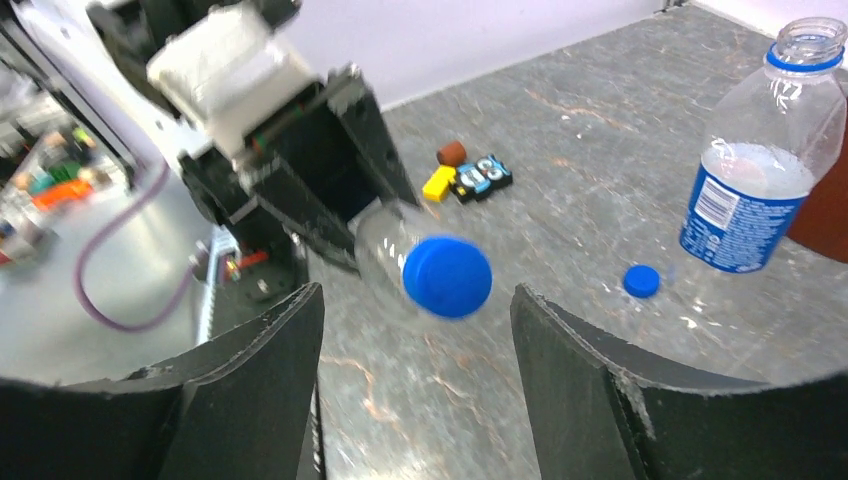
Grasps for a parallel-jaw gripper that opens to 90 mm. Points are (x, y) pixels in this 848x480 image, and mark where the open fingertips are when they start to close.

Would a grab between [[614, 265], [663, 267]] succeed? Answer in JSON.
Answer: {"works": false, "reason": "slips"}

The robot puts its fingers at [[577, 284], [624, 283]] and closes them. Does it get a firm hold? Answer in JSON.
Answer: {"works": false, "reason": "finger_hits_object"}

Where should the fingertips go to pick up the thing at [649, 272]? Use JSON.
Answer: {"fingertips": [[612, 277], [672, 291]]}

